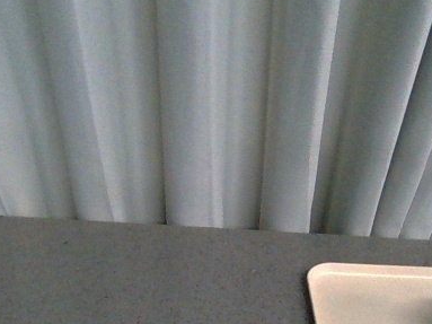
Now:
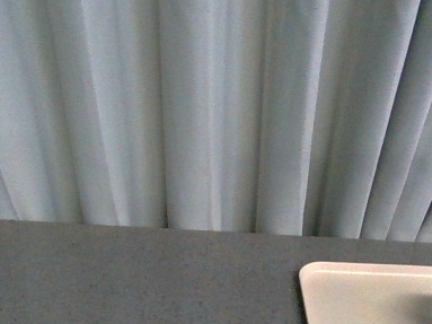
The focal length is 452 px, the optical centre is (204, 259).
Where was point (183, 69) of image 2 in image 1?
[182, 54]
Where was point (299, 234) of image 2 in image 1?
[306, 231]
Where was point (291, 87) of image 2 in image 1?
[300, 74]
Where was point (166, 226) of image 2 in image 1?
[164, 222]
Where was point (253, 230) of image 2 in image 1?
[257, 226]
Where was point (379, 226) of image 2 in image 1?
[392, 222]
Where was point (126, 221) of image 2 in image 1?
[122, 217]
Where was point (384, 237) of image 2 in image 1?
[397, 235]
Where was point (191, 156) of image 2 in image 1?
[191, 149]
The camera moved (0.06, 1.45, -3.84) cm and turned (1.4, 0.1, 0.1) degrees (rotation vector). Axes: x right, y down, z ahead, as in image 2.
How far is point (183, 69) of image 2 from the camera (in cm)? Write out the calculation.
In image 1: (182, 54)
Lens distortion: small
With the camera's turn undone = (182, 54) rotated by (-1.4, -0.1, -0.1) degrees = (181, 67)
Disparity in x = 181 - 183 = -2 px, too small to triangulate
Depth by eye ~ 53.4 cm
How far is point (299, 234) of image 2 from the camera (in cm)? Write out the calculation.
In image 1: (306, 231)
Lens distortion: small
With the camera's turn undone = (306, 231) rotated by (-1.4, -0.1, -0.1) degrees = (305, 242)
Disparity in y = 242 - 234 = 8 px, too small to triangulate
Depth by eye ~ 66.2 cm
